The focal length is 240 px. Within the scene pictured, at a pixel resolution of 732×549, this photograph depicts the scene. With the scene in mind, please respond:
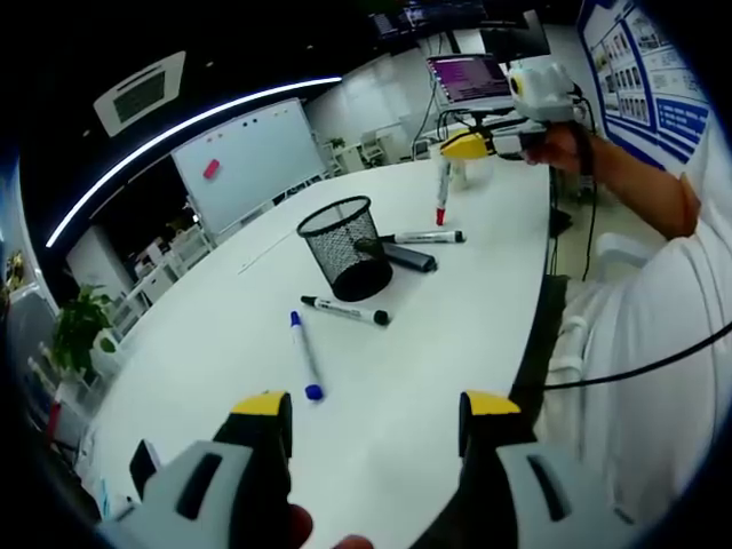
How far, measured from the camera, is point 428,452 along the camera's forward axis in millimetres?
126

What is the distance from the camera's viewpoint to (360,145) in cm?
430.1

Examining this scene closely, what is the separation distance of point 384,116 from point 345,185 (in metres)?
4.613

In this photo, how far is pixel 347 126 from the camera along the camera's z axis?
4.948 metres

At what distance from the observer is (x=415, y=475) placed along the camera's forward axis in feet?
0.376

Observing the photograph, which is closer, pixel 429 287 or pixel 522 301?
pixel 522 301

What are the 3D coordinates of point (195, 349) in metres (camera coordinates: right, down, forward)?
(-0.320, 0.126, 0.325)

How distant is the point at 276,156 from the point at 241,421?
1543mm

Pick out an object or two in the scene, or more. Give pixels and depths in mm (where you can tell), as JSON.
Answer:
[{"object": "black marker", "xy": [343, 309], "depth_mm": 261}, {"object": "red marker", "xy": [440, 195]}, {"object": "pen holder", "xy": [344, 248], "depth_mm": 243}, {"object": "dark pointer", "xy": [400, 257], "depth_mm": 302}, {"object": "worktop", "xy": [458, 332], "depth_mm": 198}, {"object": "blue marker", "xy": [303, 356], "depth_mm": 219}]

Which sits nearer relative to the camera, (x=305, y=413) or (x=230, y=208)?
(x=305, y=413)

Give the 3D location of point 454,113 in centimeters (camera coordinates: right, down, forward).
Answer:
(27.6, -57.5, 66.4)

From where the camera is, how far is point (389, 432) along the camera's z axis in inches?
5.76

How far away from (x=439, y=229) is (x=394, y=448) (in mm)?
302

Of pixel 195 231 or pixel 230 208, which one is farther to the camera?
pixel 195 231

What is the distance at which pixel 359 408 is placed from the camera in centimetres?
17.0

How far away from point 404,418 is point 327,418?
0.210ft

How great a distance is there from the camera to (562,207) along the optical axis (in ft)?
5.390

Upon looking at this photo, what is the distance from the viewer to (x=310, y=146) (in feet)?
4.603
